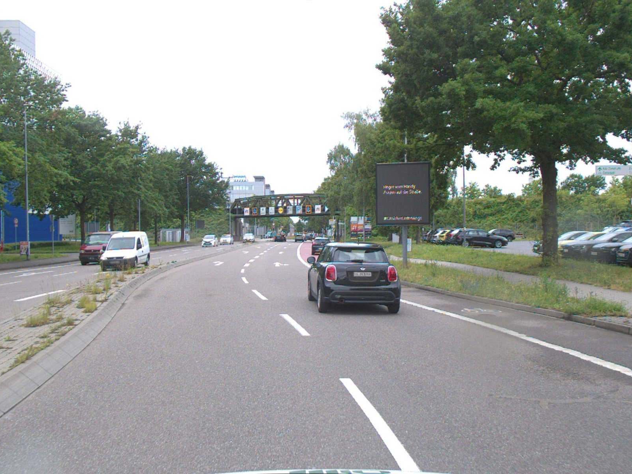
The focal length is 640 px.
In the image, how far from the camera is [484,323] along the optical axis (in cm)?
1178

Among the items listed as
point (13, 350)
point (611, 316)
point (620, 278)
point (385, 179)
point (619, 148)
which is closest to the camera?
point (13, 350)

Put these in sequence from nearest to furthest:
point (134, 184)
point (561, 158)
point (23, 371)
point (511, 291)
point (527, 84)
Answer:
point (23, 371), point (511, 291), point (527, 84), point (561, 158), point (134, 184)

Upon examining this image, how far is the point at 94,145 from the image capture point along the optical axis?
214ft

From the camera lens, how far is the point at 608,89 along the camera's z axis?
27.9m

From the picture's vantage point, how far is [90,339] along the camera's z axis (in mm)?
9191

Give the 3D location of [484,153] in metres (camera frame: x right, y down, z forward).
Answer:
(7.03, -3.29, 26.62)

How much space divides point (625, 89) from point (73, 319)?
79.0 ft

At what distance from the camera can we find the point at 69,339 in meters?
8.46

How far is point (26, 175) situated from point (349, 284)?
37.7m

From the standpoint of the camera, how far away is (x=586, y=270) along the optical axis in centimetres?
2243

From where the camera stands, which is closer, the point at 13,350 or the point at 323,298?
the point at 13,350

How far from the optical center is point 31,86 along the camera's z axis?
157 feet

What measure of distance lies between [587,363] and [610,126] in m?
16.4

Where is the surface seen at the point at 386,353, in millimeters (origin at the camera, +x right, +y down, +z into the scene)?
(939, 1482, 8535)

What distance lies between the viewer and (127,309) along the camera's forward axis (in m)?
13.4

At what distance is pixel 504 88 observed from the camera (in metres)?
25.4

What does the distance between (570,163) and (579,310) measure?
16.3 meters

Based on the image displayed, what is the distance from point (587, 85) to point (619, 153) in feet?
11.6

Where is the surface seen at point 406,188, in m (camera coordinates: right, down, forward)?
(4.11, -2.11, 29.05)

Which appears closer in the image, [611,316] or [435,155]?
[611,316]

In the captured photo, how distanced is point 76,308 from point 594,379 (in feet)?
30.1

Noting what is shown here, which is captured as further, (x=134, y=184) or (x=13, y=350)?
(x=134, y=184)
